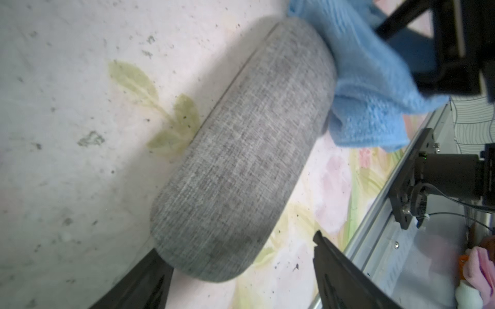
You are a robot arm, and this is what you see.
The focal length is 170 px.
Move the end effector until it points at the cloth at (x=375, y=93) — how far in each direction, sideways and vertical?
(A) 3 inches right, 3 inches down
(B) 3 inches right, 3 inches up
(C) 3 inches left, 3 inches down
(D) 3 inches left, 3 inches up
(B) 3 inches right, 3 inches up
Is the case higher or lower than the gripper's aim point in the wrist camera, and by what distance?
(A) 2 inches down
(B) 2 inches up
(B) 2 inches up
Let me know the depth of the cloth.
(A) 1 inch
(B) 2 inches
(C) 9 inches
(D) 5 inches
(D) 5 inches
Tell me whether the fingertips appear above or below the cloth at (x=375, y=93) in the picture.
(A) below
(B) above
(A) below
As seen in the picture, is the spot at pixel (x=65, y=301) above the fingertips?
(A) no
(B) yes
(A) no
